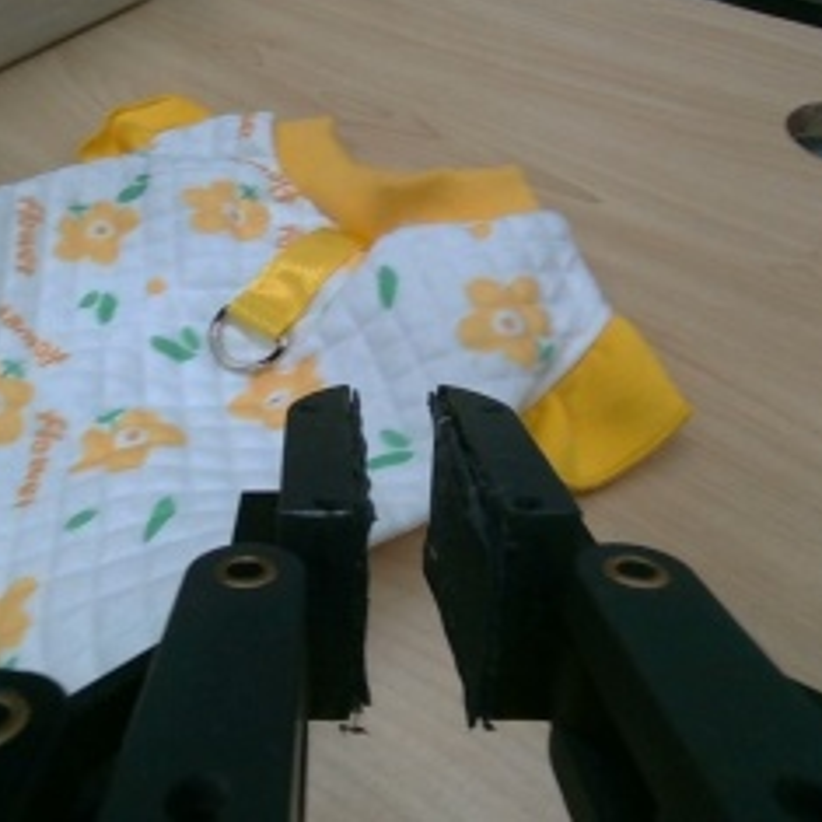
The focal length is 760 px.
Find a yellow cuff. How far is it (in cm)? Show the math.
Pixel: (603, 417)
Edge pixels: (568, 374), (648, 453)
Size in pixels = sqrt((648 - 568)**2 + (453 - 374)**2) = 112 px
Actual size ~ 3.0 cm
Depth = focal length * actual size / size in pixels = 760 * 3.0 / 112 = 20.4 cm
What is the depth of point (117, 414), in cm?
21.4
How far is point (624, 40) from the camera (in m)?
0.36
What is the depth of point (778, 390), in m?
0.23
